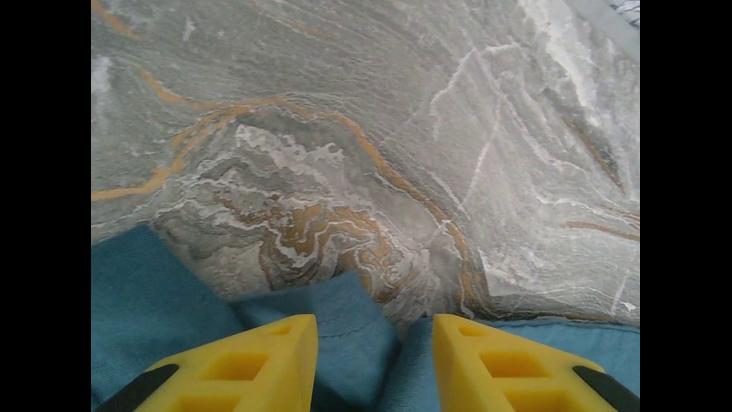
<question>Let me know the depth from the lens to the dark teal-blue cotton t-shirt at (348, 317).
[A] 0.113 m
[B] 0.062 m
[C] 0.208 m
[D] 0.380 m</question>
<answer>A</answer>
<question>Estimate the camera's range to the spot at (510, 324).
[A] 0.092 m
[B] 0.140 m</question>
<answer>B</answer>
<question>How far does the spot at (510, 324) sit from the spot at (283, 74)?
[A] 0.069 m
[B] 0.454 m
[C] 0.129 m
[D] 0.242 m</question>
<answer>C</answer>
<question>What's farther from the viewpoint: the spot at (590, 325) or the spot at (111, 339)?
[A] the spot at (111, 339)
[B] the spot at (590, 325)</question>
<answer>B</answer>
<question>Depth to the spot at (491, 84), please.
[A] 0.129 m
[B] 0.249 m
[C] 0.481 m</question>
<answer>A</answer>
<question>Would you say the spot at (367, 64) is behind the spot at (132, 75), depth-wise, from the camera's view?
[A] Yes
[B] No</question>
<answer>A</answer>
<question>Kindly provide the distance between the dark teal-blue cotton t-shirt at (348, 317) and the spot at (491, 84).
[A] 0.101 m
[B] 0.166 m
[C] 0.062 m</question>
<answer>A</answer>
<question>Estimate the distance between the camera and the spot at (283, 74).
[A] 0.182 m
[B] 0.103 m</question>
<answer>B</answer>
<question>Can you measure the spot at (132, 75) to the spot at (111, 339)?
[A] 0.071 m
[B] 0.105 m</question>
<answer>A</answer>
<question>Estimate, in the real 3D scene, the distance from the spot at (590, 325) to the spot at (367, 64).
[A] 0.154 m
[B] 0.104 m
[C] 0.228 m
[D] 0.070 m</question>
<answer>A</answer>
